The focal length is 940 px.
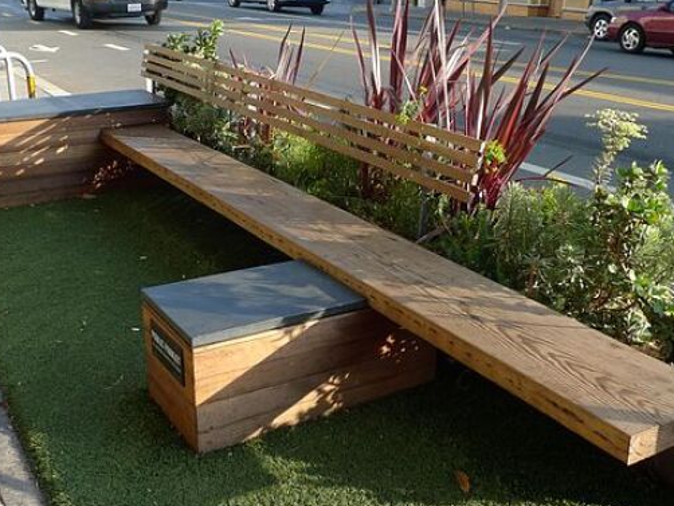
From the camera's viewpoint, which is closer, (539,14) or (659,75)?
(659,75)

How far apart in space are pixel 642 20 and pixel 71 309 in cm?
1749

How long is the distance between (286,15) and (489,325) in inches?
1097

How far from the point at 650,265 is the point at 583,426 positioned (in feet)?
3.56

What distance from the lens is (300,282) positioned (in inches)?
155

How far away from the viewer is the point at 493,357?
3.14m

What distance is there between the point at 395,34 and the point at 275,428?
2.50m

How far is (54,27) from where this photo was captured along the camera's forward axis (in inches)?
889

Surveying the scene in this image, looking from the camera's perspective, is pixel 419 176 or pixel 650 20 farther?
pixel 650 20

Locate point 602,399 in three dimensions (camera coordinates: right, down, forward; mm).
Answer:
(811, 447, 2851)

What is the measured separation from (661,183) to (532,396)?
3.68ft

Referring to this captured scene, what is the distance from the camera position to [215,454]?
141 inches

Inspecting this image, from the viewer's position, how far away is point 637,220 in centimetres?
341

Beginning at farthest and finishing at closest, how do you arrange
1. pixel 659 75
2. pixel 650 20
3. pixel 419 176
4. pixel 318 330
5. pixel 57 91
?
pixel 650 20
pixel 659 75
pixel 57 91
pixel 419 176
pixel 318 330

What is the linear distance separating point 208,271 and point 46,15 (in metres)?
23.3

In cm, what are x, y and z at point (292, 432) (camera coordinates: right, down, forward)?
(-18, 71, 374)

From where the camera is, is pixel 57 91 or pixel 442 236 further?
pixel 57 91

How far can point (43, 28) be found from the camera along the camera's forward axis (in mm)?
22295

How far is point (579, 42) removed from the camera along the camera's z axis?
24.3 meters

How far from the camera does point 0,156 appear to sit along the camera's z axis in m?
6.72

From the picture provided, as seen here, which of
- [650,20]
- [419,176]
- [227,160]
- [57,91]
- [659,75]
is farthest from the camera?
[650,20]

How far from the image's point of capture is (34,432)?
3751 millimetres

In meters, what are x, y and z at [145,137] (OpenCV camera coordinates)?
(-1.41, -0.85, 6.91)
